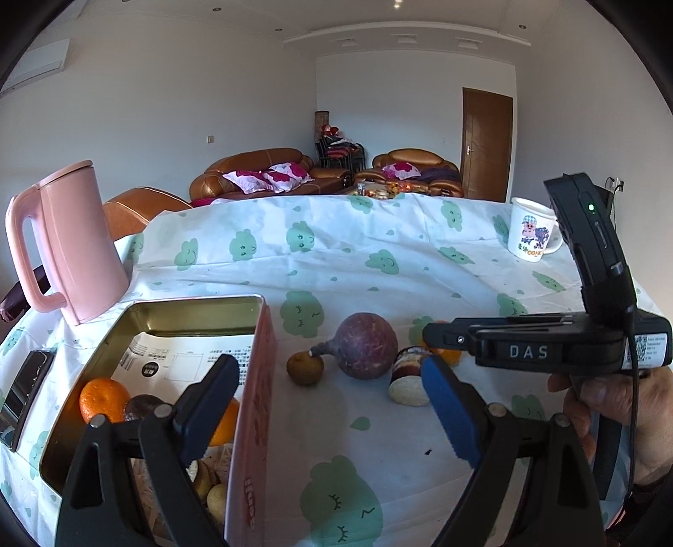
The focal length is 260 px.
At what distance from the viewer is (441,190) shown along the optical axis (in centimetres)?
298.1

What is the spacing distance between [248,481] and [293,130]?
4333mm

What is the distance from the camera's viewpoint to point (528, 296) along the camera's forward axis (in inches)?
10.37

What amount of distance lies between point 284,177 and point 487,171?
326.3 centimetres

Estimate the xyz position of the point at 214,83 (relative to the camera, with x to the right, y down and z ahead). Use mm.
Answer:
(-1306, -2329, 2016)

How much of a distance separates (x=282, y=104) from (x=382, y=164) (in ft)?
5.948

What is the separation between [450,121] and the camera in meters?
3.174

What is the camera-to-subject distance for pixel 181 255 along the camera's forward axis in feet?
1.197

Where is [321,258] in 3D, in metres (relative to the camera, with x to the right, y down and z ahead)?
(-0.012, -0.040, 0.358)

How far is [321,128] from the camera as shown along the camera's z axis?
3802 mm

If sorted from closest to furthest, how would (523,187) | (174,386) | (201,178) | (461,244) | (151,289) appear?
(174,386) → (151,289) → (461,244) → (201,178) → (523,187)

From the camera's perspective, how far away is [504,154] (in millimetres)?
3055

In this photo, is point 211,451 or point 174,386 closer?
point 211,451

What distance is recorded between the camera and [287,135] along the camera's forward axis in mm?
3414

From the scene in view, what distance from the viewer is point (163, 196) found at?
1065 mm

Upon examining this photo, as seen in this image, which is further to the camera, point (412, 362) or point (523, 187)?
point (523, 187)

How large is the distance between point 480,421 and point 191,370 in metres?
0.212
